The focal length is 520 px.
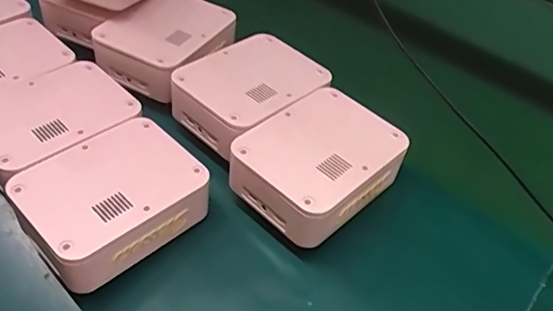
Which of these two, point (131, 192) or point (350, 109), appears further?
point (350, 109)

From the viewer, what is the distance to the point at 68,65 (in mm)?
490

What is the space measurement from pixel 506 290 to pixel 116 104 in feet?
1.16

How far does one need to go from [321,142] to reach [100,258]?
0.19 m

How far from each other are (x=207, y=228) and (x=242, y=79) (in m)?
0.14

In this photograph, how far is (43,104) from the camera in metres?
0.45

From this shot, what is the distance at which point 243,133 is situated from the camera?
419 millimetres

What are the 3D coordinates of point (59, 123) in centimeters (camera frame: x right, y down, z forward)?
(-18.0, -2.7, 43.2)

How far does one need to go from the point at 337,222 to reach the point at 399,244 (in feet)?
0.20

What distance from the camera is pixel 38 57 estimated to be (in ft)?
1.59

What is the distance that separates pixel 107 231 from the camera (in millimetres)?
357

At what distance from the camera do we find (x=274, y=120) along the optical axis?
0.43 meters

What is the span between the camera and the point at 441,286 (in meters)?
0.40

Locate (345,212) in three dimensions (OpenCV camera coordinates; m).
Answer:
(0.053, 0.044, 0.400)

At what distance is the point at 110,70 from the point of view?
49.8 centimetres

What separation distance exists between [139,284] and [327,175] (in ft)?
0.54

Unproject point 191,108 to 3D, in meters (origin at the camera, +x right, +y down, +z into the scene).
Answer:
(-0.076, -0.041, 0.460)

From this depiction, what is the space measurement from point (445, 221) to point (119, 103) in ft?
0.98

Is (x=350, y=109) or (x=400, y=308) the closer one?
(x=400, y=308)

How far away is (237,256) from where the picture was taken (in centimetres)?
40.9

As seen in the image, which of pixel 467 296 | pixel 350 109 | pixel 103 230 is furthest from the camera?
pixel 350 109

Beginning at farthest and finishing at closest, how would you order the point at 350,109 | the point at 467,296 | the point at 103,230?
the point at 350,109 > the point at 467,296 > the point at 103,230
